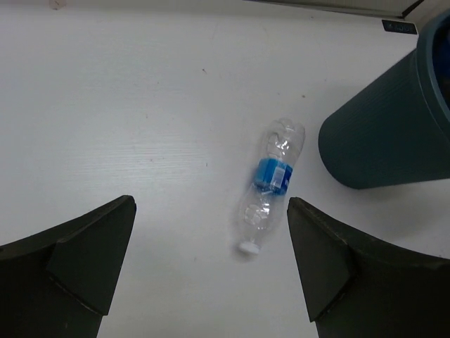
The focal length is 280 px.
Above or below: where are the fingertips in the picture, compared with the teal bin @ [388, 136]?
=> below
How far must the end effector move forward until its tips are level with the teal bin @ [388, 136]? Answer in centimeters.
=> 19.0 cm
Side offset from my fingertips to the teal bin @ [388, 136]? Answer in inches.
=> right: 9.1 in
